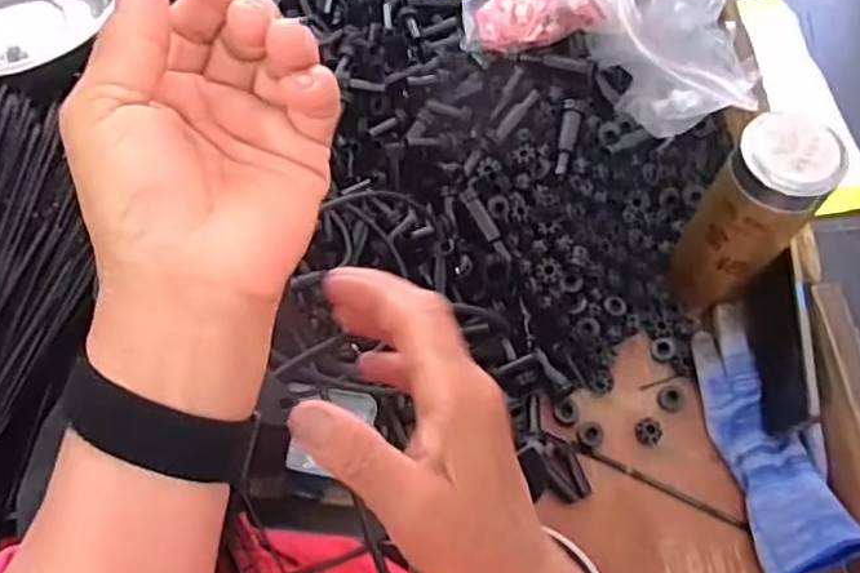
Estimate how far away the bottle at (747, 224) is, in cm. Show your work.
Edge pixels: (820, 122), (682, 303)
Real size ≈ 16.3 cm
Apparent size = √((820 − 682)² + (303 − 122)²) = 228 px
Focal length ≈ 760 px
Distance = focal length × real size / apparent size = 760 × 16.3 / 228 = 54.3 cm
